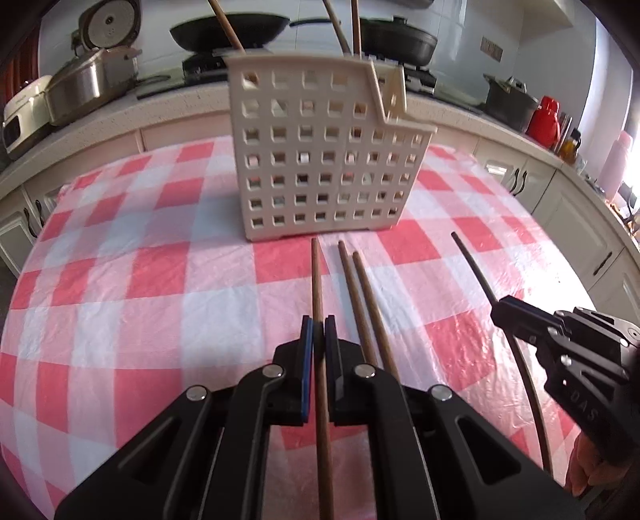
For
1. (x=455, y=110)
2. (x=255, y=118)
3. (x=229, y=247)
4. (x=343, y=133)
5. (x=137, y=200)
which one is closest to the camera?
(x=255, y=118)

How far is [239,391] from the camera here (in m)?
0.07

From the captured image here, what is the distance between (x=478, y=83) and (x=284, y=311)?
1.46 meters

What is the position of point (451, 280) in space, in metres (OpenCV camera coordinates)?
(0.119, 0.016, 0.200)

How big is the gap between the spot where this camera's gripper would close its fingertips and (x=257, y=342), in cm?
4.6

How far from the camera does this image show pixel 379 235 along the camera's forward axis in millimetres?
227

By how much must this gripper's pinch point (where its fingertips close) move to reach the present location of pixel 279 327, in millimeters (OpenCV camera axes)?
(-26, 8, 27)

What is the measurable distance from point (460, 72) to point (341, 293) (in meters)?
1.32

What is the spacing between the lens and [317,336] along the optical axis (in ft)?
0.37

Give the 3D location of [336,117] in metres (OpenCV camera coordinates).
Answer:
(0.011, -0.091, 0.136)

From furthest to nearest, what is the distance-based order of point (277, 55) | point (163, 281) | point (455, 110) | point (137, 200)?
point (455, 110)
point (137, 200)
point (163, 281)
point (277, 55)

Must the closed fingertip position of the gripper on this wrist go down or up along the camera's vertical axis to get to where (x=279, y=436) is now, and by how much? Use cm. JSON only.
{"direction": "down", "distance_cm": 6.2}

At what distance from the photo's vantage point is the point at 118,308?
14.6 centimetres

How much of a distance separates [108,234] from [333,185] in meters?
0.24

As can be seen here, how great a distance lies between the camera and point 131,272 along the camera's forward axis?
0.17 m

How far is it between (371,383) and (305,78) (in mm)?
151

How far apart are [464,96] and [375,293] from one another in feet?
2.91

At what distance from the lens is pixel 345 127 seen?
0.14 m

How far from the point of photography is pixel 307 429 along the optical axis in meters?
0.12

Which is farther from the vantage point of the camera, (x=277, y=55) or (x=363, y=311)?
(x=363, y=311)

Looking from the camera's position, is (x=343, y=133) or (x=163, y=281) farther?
(x=163, y=281)

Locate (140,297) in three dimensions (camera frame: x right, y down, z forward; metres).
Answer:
(-0.141, 0.027, 0.156)

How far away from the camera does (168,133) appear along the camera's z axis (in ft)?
1.04

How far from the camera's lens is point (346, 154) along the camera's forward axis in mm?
160

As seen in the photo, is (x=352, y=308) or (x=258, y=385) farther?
(x=352, y=308)

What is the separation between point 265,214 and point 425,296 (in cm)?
14.2

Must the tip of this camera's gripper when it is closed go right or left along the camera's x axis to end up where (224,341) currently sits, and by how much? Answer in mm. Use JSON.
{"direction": "left", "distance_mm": 61}
